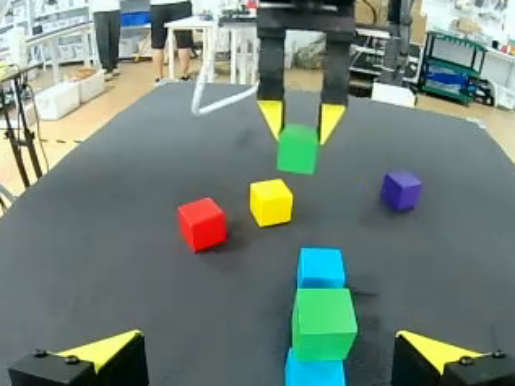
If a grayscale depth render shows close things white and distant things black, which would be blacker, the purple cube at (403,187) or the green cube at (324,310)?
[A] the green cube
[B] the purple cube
[B] the purple cube

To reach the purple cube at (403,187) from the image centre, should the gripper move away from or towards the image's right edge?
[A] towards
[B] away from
[A] towards

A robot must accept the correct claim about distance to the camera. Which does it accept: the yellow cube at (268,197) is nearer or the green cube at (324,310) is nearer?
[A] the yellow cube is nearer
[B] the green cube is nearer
[B] the green cube is nearer

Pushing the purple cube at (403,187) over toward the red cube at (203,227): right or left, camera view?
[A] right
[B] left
[B] left

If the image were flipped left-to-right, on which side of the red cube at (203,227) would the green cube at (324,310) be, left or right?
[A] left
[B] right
[A] left

